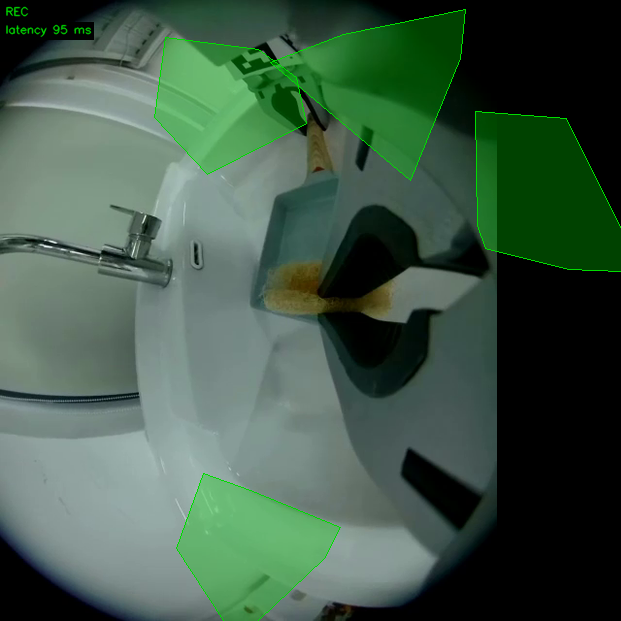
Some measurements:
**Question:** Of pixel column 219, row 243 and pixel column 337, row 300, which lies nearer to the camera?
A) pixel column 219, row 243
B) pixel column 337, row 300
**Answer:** B)

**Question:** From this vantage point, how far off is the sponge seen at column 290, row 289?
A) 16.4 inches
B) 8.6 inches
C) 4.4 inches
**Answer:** C)

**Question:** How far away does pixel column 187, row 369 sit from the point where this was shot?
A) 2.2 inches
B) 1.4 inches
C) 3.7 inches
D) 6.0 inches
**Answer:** D)

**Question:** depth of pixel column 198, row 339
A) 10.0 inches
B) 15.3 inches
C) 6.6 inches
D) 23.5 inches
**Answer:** C)

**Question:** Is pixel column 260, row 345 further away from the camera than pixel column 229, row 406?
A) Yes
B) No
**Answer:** A)

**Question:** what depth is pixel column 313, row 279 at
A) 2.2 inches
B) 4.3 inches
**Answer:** B)

